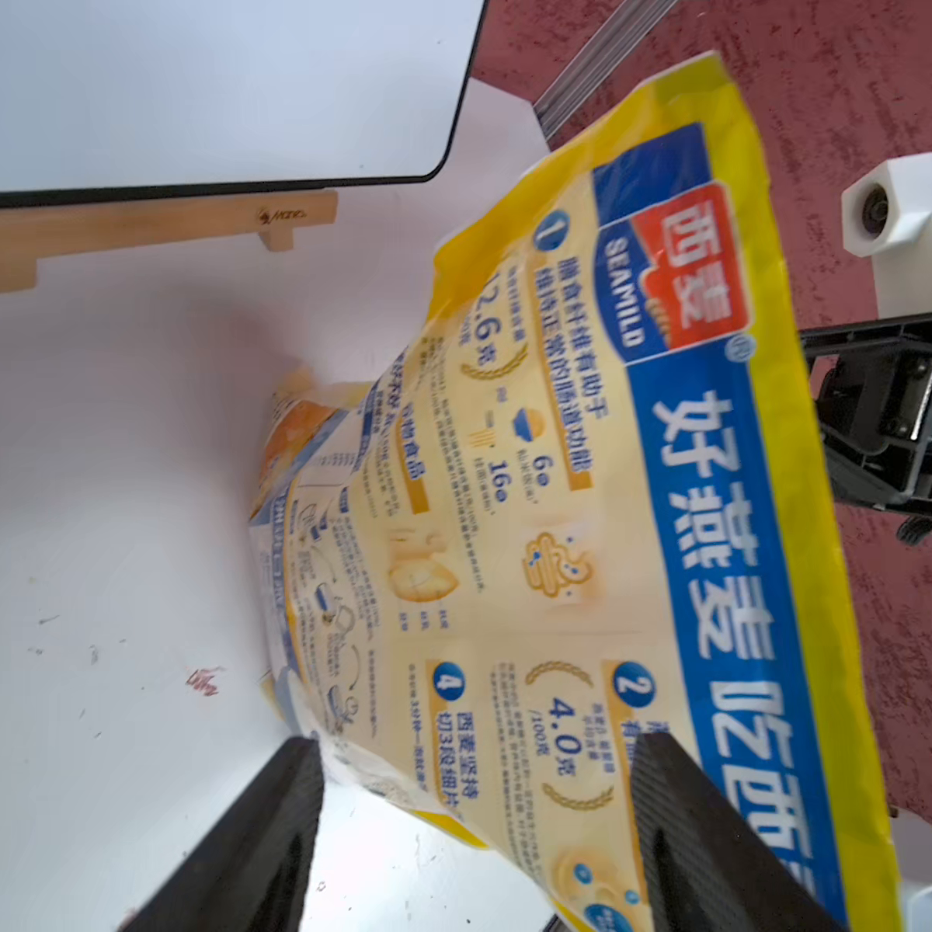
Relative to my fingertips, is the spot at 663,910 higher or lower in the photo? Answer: Lower.
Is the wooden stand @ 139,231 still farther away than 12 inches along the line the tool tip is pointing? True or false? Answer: False.
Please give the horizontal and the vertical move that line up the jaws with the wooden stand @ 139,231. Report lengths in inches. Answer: Left: 6.7 inches, up: 2.6 inches.
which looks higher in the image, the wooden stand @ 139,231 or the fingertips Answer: The wooden stand @ 139,231.
